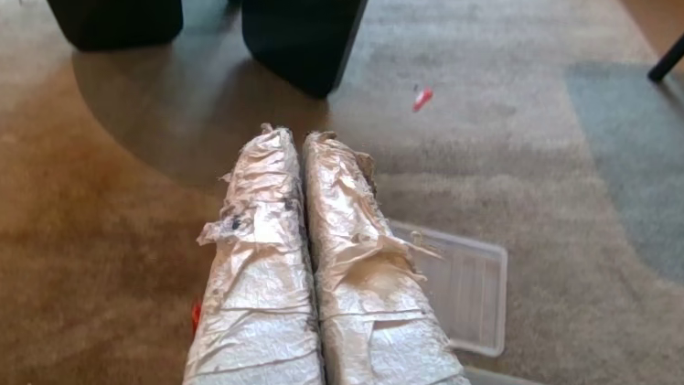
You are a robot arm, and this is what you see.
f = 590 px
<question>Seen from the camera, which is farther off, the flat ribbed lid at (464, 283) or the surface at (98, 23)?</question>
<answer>the surface at (98, 23)</answer>
